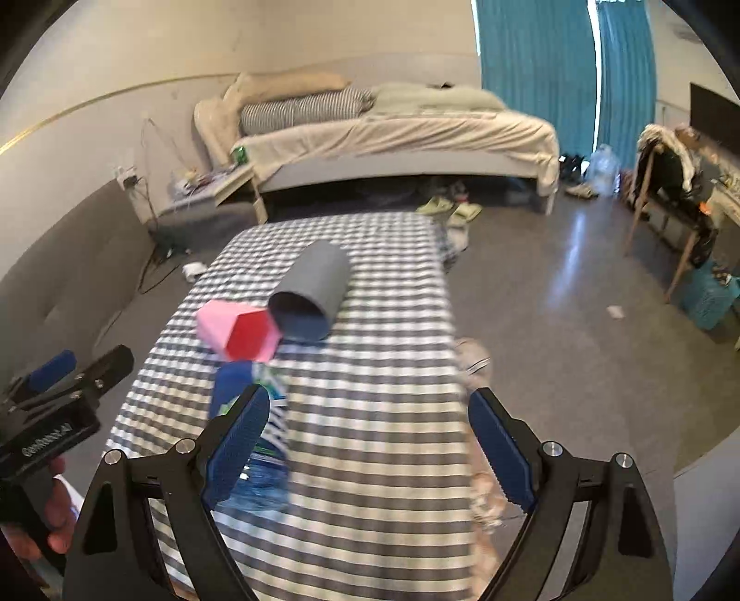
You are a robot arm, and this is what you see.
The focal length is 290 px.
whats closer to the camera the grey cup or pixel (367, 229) the grey cup
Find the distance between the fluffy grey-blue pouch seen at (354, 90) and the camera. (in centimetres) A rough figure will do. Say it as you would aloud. not in this picture
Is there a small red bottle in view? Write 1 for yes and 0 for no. 0
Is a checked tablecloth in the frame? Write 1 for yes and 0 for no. 1
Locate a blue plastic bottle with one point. (269, 481)
